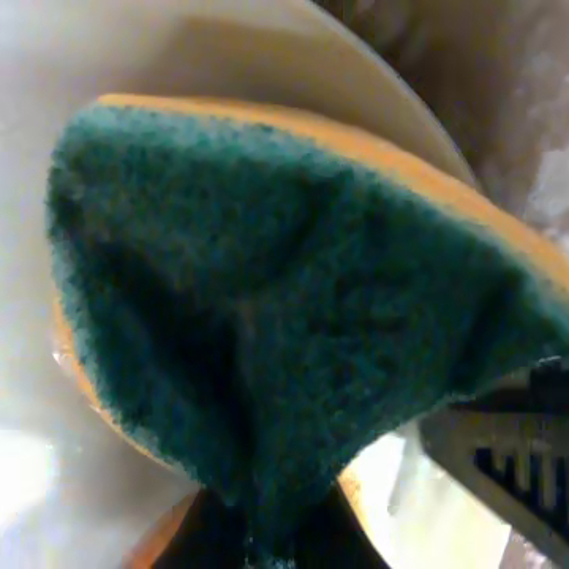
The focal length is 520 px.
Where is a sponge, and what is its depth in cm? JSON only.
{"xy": [307, 293], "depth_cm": 7.5}
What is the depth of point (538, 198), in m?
0.125
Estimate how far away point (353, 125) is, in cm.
9.6
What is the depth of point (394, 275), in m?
0.073
